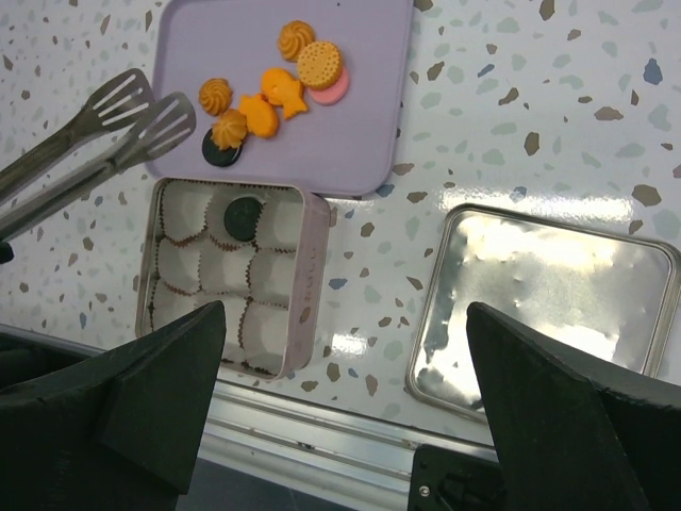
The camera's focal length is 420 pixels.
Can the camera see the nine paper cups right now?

yes

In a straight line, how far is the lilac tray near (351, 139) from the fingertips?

30.1 cm

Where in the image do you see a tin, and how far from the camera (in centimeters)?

(310, 289), 40.6 cm

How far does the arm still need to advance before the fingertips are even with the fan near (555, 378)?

not in frame

